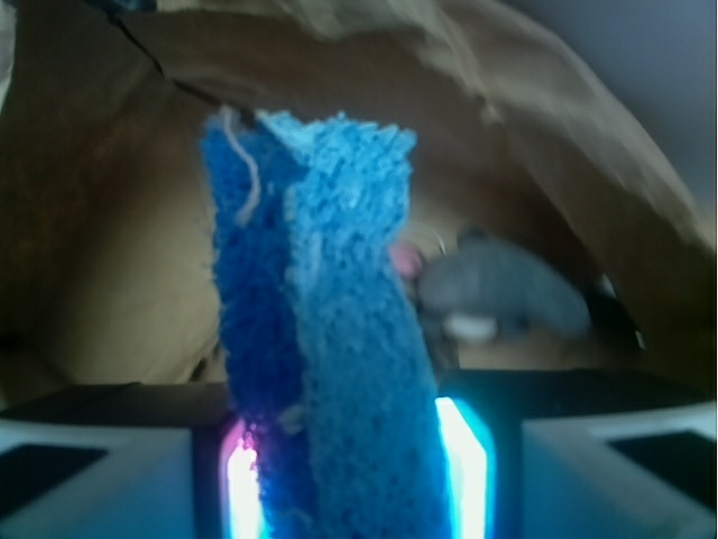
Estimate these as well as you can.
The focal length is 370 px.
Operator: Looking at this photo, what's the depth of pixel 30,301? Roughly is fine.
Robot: Roughly 181 mm.
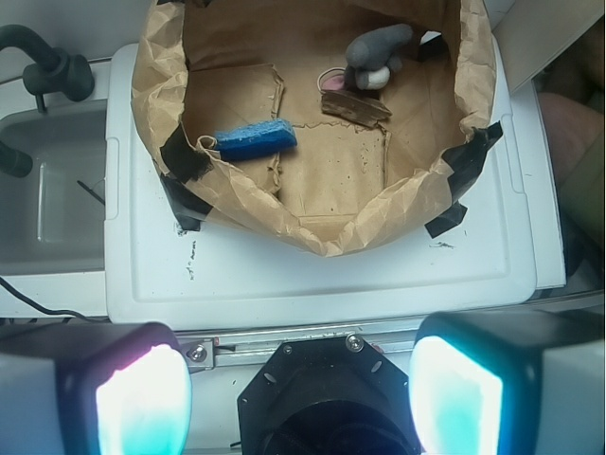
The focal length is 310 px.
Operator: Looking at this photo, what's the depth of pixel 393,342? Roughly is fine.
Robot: Roughly 285 mm.
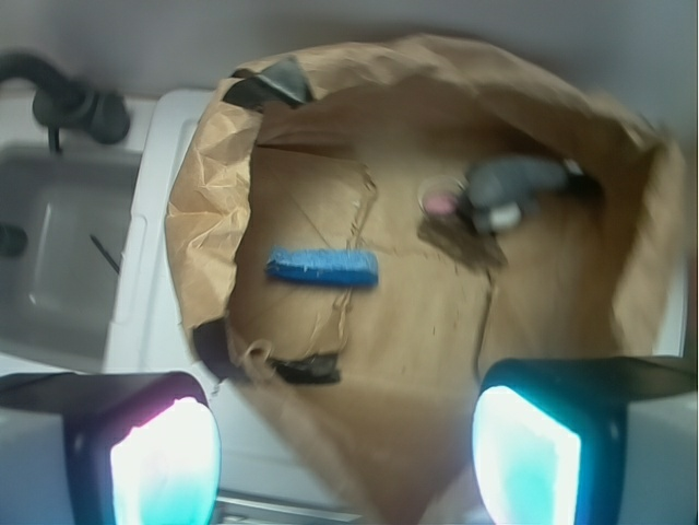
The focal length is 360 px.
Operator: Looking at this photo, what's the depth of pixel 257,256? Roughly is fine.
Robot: Roughly 274 mm.
